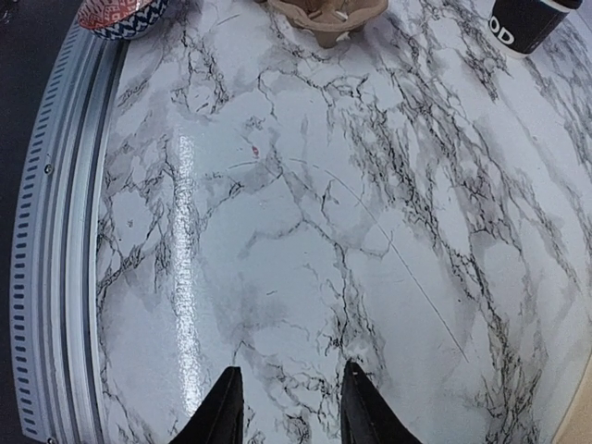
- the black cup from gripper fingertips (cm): 37
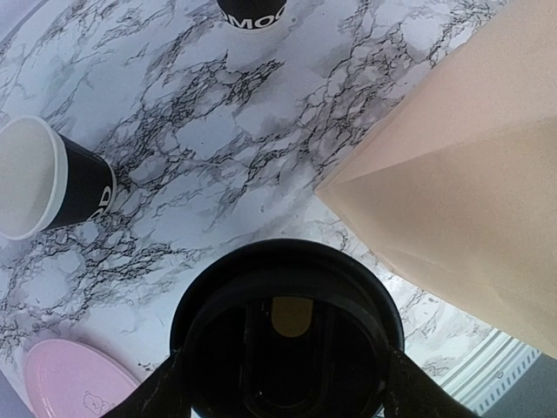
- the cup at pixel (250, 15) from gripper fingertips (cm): 27
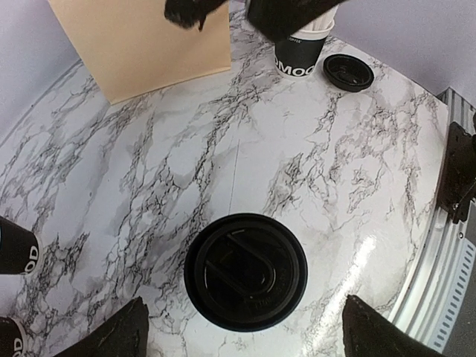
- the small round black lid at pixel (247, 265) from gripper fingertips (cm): 7
